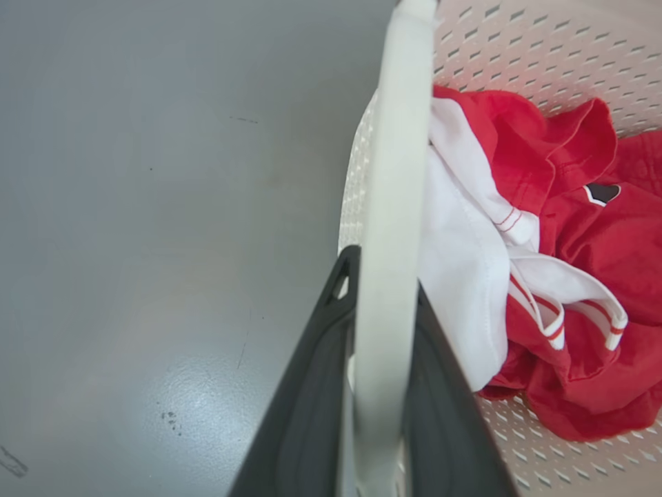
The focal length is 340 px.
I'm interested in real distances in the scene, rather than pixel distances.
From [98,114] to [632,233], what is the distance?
0.32 m

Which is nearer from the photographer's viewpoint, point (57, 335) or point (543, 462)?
point (543, 462)

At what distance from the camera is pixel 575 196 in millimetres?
180

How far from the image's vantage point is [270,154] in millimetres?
208

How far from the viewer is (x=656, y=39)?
118 millimetres

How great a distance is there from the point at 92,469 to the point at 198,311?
11.4cm

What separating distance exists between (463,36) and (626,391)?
0.19 metres

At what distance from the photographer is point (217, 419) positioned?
22.1 cm

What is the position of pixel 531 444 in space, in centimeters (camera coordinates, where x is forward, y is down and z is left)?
(17.1, 10.5, -10.7)

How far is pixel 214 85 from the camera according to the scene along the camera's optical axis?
0.20 metres

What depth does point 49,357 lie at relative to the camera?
19.6cm

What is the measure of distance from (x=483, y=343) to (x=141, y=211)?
0.19 metres

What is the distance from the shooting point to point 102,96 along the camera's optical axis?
0.19 m

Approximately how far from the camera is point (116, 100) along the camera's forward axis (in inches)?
7.46

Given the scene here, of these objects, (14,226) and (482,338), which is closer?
(482,338)

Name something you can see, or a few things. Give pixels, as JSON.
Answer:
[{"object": "white plastic loop handle", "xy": [396, 172]}]

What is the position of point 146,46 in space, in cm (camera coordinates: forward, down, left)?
(18.9, -11.3, 10.3)
